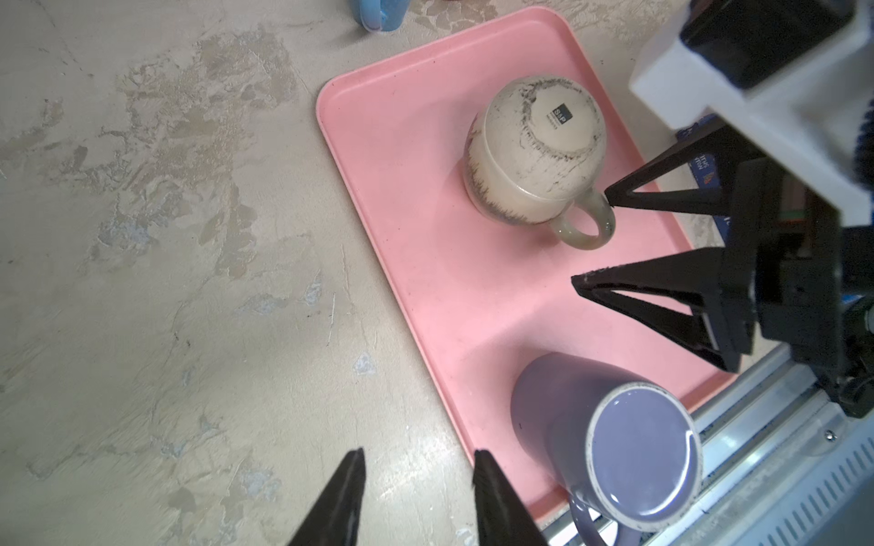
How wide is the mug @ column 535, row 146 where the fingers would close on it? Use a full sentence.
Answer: For the mug @ column 535, row 146, the width is 3.7 in.
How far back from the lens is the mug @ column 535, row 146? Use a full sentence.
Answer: The range from the camera to the mug @ column 535, row 146 is 7.7 in.
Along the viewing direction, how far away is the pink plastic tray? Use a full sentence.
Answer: In this image, the depth of the pink plastic tray is roughly 10.5 in.
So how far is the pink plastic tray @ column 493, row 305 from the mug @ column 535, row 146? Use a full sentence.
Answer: The 3D distance between the pink plastic tray @ column 493, row 305 and the mug @ column 535, row 146 comes to 5.0 in.
